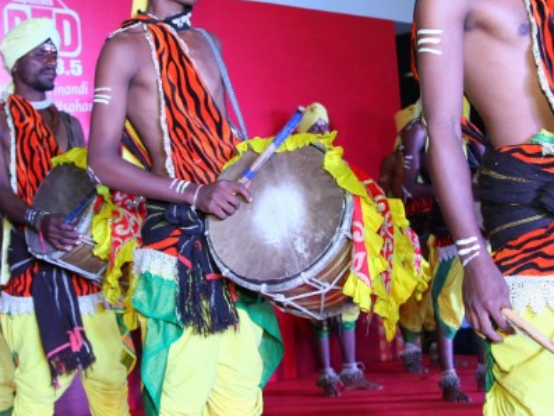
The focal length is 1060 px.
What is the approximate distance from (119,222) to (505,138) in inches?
74.7

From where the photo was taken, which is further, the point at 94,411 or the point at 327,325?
the point at 327,325

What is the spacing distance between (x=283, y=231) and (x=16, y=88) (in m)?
2.14

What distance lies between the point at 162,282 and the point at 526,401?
1.42 meters

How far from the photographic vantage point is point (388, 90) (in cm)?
966

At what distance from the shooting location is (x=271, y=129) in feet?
28.3

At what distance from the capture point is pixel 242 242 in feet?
11.2

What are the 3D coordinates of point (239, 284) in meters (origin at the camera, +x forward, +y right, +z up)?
(3.44, -0.12, -0.25)

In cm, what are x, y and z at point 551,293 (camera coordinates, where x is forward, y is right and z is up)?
(256, 65, -20)

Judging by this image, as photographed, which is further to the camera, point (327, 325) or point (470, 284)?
point (327, 325)

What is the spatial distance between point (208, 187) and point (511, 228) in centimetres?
112

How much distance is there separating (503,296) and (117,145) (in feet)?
5.23

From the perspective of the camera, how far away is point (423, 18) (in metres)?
2.59

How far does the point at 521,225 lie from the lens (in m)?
2.59

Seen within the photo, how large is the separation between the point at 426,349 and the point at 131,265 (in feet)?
22.9

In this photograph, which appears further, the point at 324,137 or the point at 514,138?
the point at 324,137

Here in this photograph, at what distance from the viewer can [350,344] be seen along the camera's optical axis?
26.1 feet

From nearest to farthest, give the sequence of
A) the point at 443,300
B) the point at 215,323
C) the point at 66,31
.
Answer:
the point at 215,323, the point at 443,300, the point at 66,31

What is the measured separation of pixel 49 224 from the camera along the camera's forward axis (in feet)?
14.2

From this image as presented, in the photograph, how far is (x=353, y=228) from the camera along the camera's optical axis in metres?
3.29

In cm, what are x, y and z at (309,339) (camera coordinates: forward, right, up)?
(897, 27, -111)

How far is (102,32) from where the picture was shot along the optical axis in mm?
7485

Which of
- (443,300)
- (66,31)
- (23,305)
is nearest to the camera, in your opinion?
(23,305)
